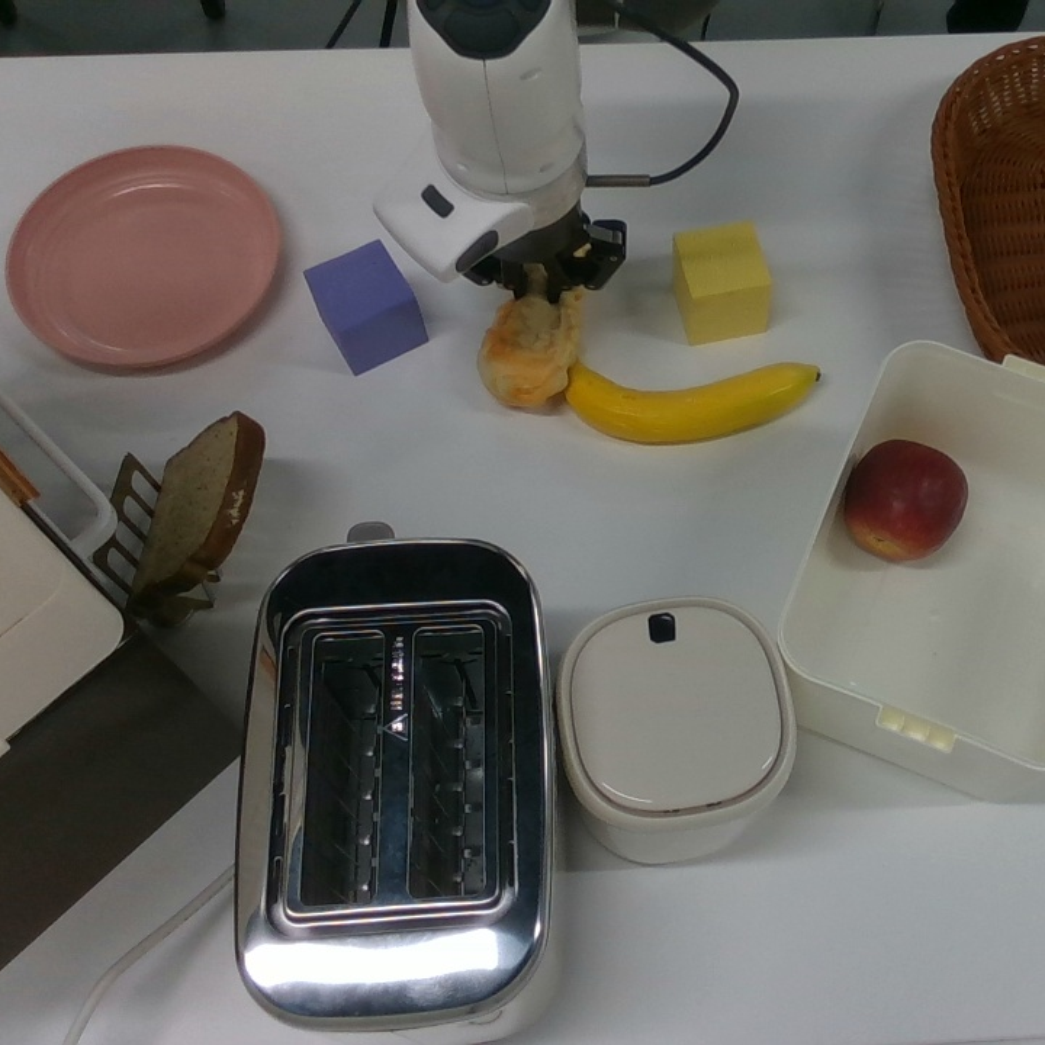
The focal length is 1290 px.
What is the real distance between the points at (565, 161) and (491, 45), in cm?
11.5
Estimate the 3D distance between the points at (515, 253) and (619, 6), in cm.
17.4
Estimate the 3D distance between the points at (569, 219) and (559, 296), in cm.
13.4
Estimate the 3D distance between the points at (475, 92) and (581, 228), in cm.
20.7
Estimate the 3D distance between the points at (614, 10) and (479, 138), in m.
0.109
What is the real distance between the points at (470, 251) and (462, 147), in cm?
7.0
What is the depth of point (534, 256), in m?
0.822
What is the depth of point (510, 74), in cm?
63.3
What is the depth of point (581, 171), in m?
0.760
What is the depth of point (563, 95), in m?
0.670
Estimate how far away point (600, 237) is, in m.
0.866
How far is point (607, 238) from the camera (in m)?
0.869
